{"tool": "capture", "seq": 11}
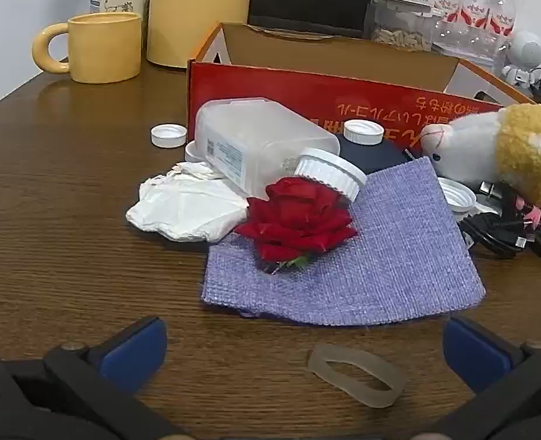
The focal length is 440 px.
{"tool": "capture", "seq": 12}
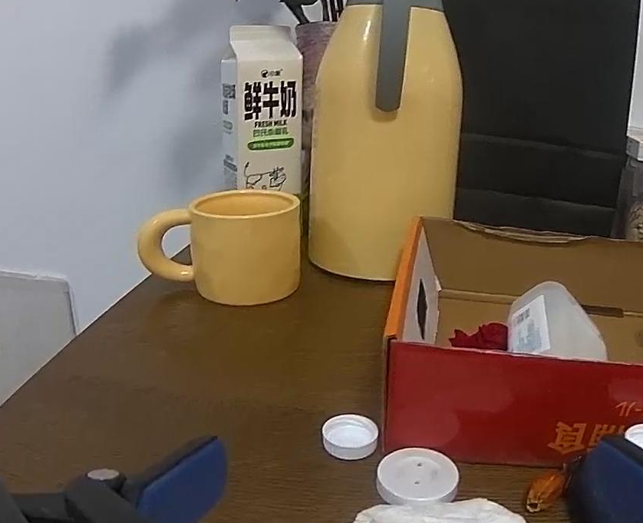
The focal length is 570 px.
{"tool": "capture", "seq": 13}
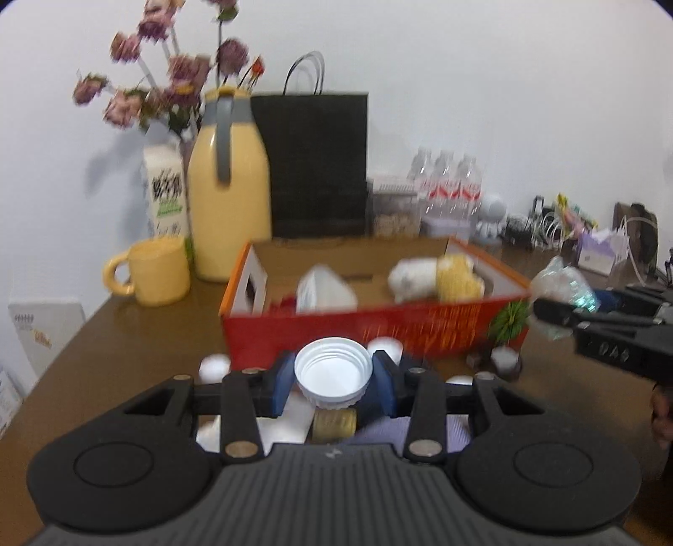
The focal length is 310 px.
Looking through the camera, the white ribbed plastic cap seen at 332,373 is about 135 mm away.
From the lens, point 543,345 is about 317 mm away.
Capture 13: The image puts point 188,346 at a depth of 317 mm.
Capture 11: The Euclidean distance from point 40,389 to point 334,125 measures 294 mm.
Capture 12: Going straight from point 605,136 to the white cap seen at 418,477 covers 456 mm.
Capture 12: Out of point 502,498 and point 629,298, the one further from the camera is point 629,298.
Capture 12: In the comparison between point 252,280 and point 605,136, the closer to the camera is point 252,280.
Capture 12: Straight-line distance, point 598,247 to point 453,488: 279 mm.
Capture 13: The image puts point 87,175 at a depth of 588 mm.
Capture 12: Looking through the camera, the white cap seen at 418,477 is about 257 mm away.
